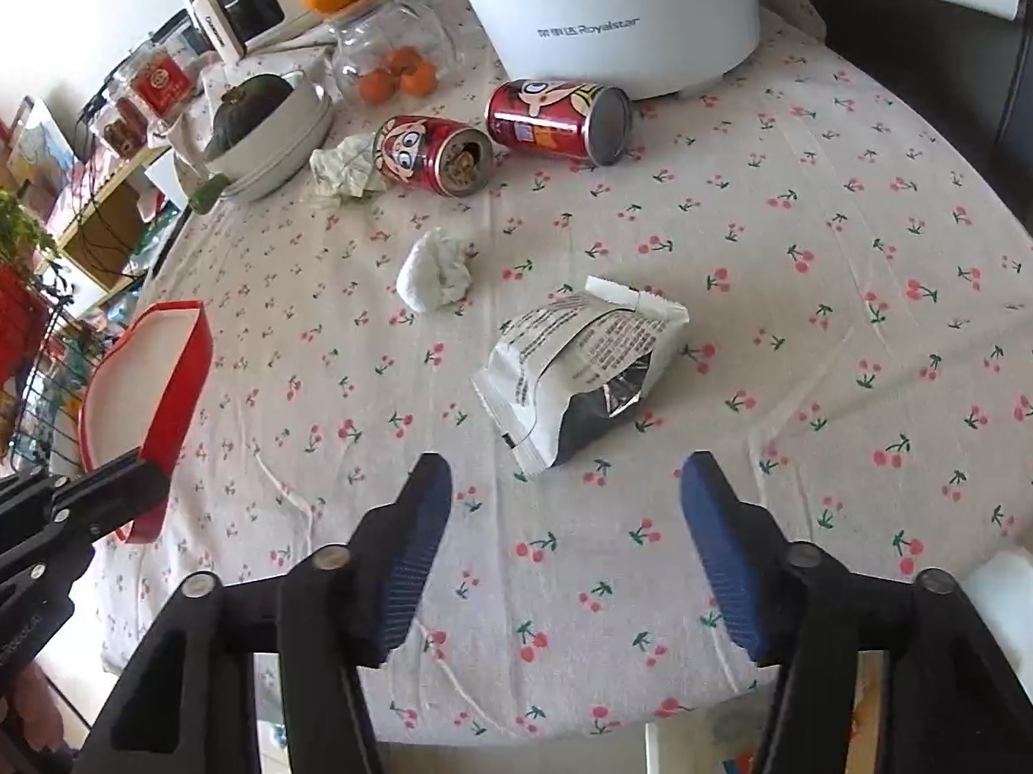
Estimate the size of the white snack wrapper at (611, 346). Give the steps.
Physical span ≈ 10.0 cm
Opposite edges: (492, 416), (682, 306)
Span in the image = √((682 − 492)² + (416 − 306)²) = 220 px
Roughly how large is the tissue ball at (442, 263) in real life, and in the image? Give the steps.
Physical span ≈ 5.1 cm
Opposite edges: (416, 312), (458, 235)
Span in the image = √((458 − 416)² + (312 − 235)²) = 88 px
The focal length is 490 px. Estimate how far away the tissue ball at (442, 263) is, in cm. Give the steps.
Depth = focal length × physical span / span in the image = 490 × 5.1 / 88 = 28.4 cm
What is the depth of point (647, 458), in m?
0.20
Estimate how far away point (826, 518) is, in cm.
15.9
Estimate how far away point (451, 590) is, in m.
0.19
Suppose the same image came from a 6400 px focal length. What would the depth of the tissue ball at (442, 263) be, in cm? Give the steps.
Depth = focal length × physical span / span in the image = 6400 × 5.1 / 88 = 370.9 cm
